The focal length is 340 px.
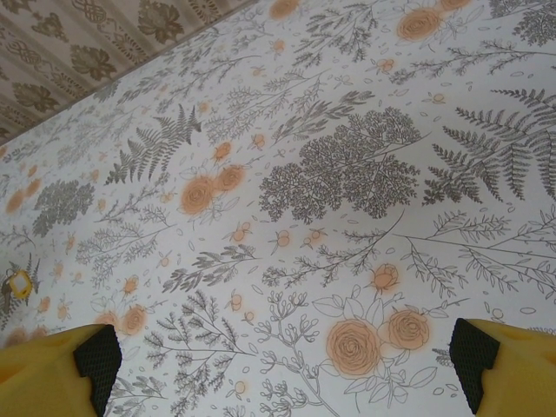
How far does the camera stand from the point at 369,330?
24.5 cm

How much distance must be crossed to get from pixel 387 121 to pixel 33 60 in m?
0.569

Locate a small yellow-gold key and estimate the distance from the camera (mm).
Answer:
[17,282], 443 mm

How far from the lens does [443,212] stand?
0.254 meters

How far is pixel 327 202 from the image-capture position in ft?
0.981

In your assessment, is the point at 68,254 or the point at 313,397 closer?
the point at 313,397

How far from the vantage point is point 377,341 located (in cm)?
24.0

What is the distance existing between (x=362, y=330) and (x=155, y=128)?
358mm

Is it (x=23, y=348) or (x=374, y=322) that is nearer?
(x=23, y=348)

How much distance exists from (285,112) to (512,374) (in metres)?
0.323

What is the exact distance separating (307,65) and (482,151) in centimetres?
20.4

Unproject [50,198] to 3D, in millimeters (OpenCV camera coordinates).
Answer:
(-336, -14, 490)

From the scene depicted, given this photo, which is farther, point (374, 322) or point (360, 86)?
point (360, 86)

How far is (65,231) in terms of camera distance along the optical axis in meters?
0.445

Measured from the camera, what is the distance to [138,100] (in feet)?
1.611

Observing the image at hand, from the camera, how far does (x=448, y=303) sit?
0.230 meters

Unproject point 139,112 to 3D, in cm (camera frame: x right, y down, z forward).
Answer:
(-20.0, -13.6, 47.8)

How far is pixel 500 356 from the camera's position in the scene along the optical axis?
7.4cm
